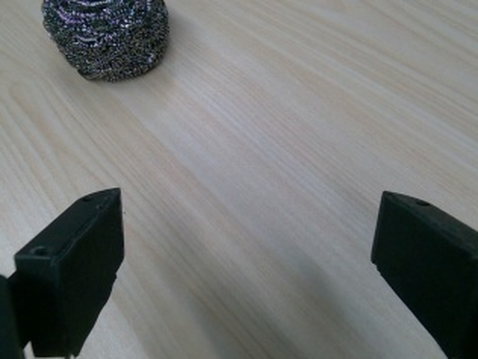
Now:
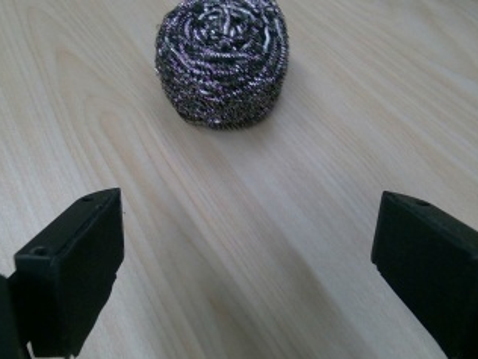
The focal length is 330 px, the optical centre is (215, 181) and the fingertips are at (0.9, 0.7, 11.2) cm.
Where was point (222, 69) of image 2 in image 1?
[94, 15]
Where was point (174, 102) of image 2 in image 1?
[69, 60]
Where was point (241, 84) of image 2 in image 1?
[113, 27]
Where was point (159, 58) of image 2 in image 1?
[45, 20]
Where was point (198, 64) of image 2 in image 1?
[74, 15]
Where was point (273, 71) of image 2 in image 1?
[142, 14]
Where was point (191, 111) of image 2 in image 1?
[82, 63]
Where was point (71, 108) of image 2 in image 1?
out of view
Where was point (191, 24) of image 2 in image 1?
out of view
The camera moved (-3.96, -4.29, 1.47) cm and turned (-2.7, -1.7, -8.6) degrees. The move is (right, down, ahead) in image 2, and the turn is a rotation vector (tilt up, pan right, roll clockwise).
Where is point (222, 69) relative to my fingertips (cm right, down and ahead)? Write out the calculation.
Match in image 1: (94, 15)
Lens distortion: small
Without the rotation = (94, 15) rotated by (2.7, 1.7, 8.6) degrees = (130, -19)
Disparity in x = 130 - 222 = -92 px
Pixels from centre = 130 - 215 = -85 px
Depth = (focal length × move right - pixels from centre × move ahead) / disparity = (330 × (-3.96) - (-85) × 1.47) / (-92) = (-1306.8 - (-124.95)) / (-92) = -1181.85 / (-92) = 12.8 cm
Right of the camera = (x - centre x) × depth / focal length = (222 - 215) × 12.8 / 330 = 0.3 cm
Down from the camera = (y - centre y) × depth / focal length = (69 - 181) × 12.8 / 330 = -4.3 cm
From the fingertips = (right, down, depth) - fingertips = (0.3, -4.3, 12.8) - (0.9, 0.7, 11.2) = (-0.6, -5.0, 1.6) cm
Would the fingertips close on that exact spot? no
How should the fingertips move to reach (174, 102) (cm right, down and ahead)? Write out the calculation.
Match in image 1: (69, 60)
Lens distortion: small
Without the rotation = (69, 60) rotated by (2.7, 1.7, 8.6) degrees = (99, 24)
Disparity in y = 24 - 102 = -78 px
Pixels from centre = 24 - 181 = -157 px
Depth = (focal length × move down - pixels from centre × move ahead) / disparity = (330 × (-4.29) - (-157) × 1.47) / (-78) = (-1415.7 - (-230.79)) / (-78) = -1184.91 / (-78) = 15.2 cm
Right of the camera = (x - centre x) × depth / focal length = (174 - 215) × 15.2 / 330 = -1.9 cm
Down from the camera = (y - centre y) × depth / focal length = (102 - 181) × 15.2 / 330 = -3.6 cm
From the fingertips = (right, down, depth) - fingertips = (-1.9, -3.6, 15.2) - (0.9, 0.7, 11.2) = (-2.8, -4.3, 4.0) cm
Would the fingertips close on that exact spot? no
